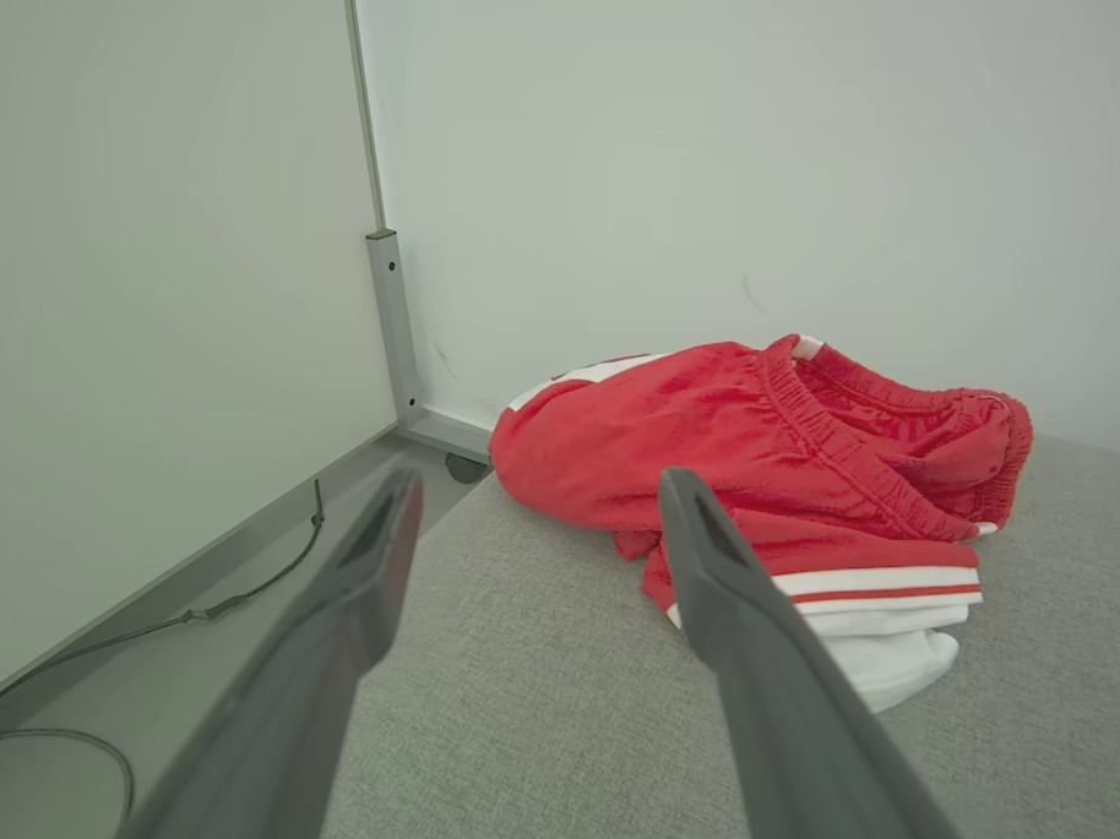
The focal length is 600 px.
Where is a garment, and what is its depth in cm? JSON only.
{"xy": [859, 469], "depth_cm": 25.8}
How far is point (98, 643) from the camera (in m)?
0.673
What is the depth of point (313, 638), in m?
0.071
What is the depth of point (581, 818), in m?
0.219
